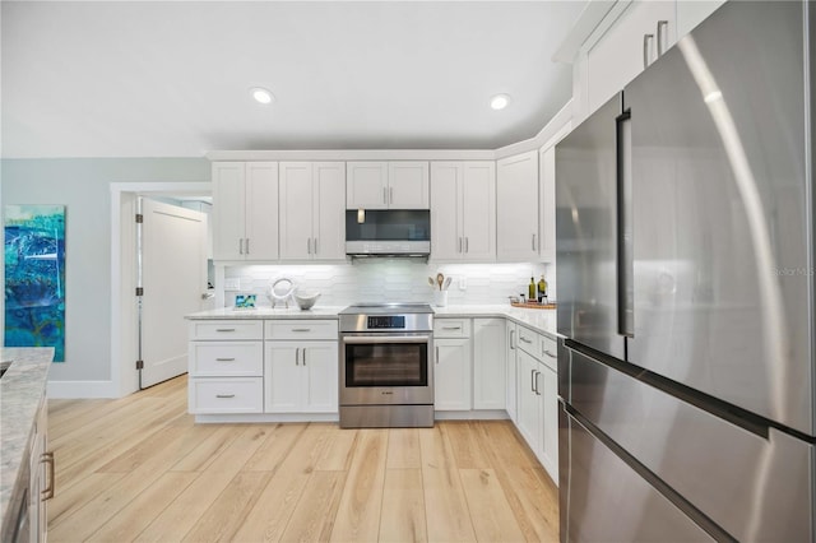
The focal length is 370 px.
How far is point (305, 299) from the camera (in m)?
3.300
